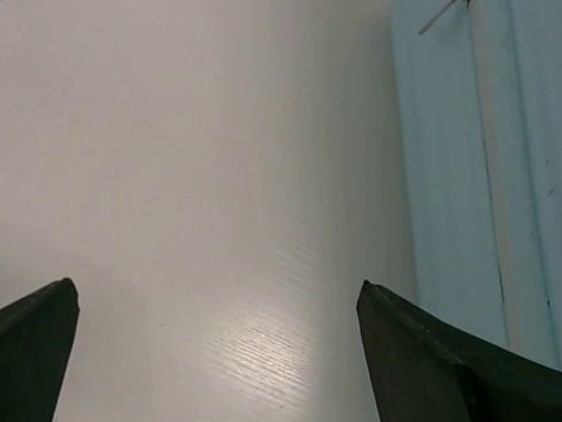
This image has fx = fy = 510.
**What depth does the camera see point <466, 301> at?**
30.7 cm

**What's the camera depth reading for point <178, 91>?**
36.9 cm

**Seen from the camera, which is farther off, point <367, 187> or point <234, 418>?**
Point <367, 187>

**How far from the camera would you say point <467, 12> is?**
30.0 cm

